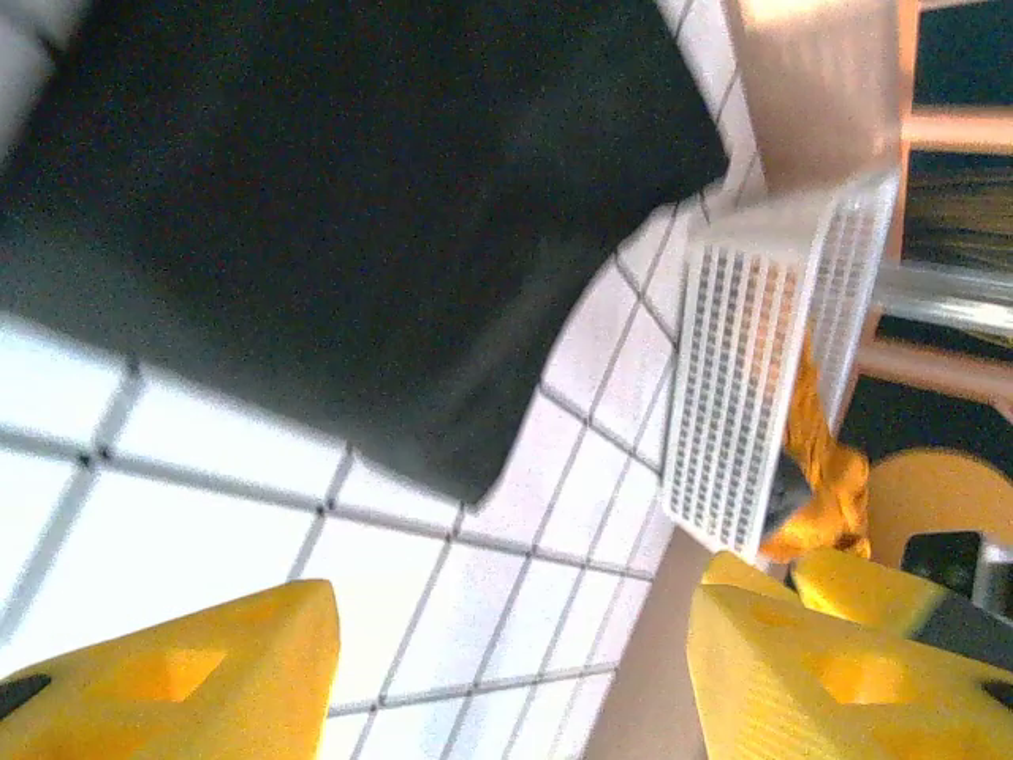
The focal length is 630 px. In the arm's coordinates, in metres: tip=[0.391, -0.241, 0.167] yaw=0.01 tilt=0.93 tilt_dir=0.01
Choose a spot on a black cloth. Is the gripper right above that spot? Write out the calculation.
Black cloth: pixel (339, 212)
Going straight down, the gripper lands at: (74, 358)
Error right in the picture ≈ 0.077 m
Error up in the picture ≈ 0.032 m
Picture right, in the arm's axes = (cos(yaw), sin(yaw)) = (cos(0.01), sin(0.01)) = (1.000, 0.010)
Picture up, in the arm's axes = (-sin(yaw), cos(yaw)) = (-0.010, 1.000)
Move = error right · picture right + error up · picture up = 0.077 · (1.000, 0.010) + 0.032 · (-0.010, 1.000) = (0.077, 0.033) m
New position = tip + move = (0.391, -0.241) + (0.077, 0.033) = (0.468, -0.208) m
Distance to move = √(0.077² + 0.033²) = 0.084 m
Lined up (within 0.02 m)? 0.084 ≥ 0.02, so no
